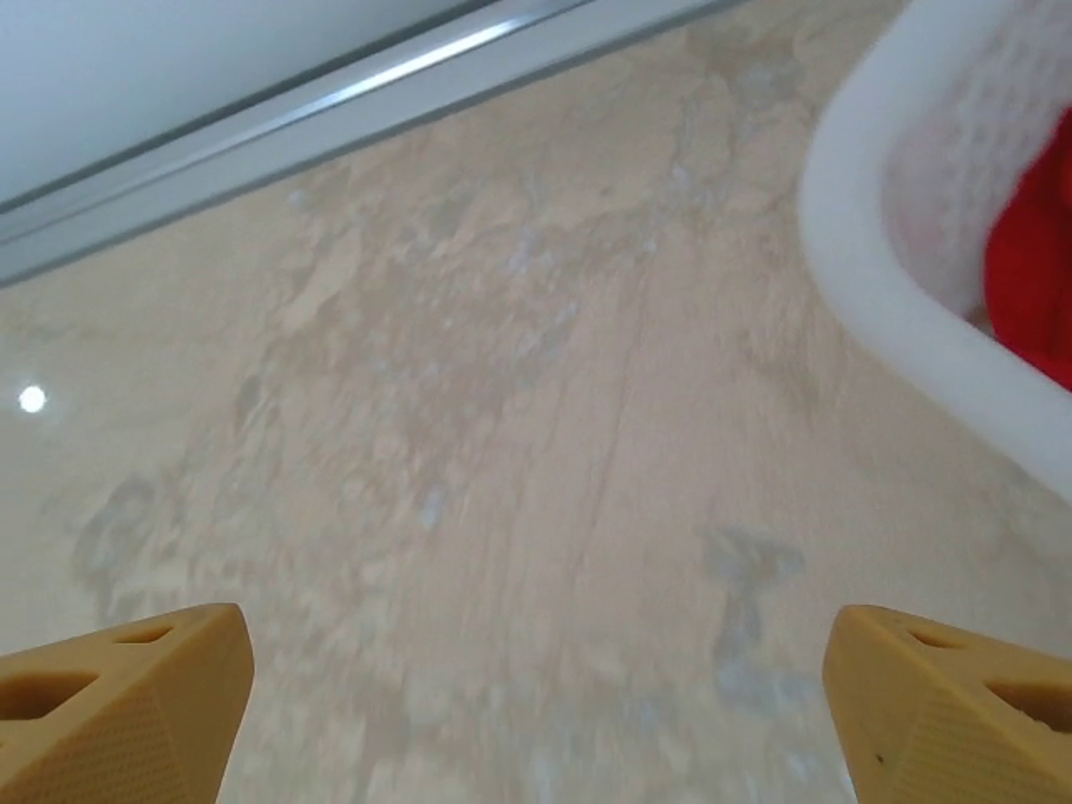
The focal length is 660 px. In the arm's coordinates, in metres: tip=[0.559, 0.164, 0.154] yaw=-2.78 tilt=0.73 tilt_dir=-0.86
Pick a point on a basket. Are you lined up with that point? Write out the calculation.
Basket: at (928, 134)
Going straight down, the gripper lands at: (656, 580)
Error right in the picture ≈ 0.068 m
Error up in the picture ≈ 0.091 m
Picture right, in the arm's axes = (cos(yaw), sin(yaw)) = (cos(-2.78), sin(-2.78)) = (-0.935, -0.354)
Picture up, in the arm's axes = (-sin(yaw), cos(yaw)) = (0.354, -0.935)
Move = error right · picture right + error up · picture up = 0.068 · (-0.935, -0.354) + 0.091 · (0.354, -0.935) = (-0.031, -0.109) m
Goal = tip + move = (0.559, 0.164) + (-0.031, -0.109) = (0.528, 0.055) m
Length of the move = √((-0.031)² + (-0.109)²) = 0.113 m
Lined up (within 0.02 m)? 0.113 ≥ 0.02, so no
